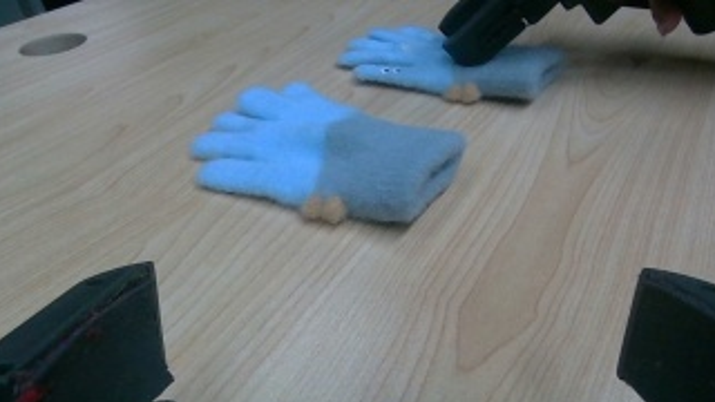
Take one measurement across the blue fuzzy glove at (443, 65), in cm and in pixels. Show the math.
Physical size: about 12.9 cm
Opposite edges: (346, 50), (550, 82)
Size in the image = sqrt((550 - 346)^2 + (82 - 50)^2) = 206 px
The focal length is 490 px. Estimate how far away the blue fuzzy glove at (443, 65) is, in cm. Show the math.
Distance = focal length * physical size / size in the image = 490 * 12.9 / 206 = 30.7 cm
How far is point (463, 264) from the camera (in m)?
0.177
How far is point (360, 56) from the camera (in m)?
0.309
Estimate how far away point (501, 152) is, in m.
0.231
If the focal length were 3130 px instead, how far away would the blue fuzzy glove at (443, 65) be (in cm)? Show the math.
Distance = focal length * physical size / size in the image = 3130 * 12.9 / 206 = 196.0 cm
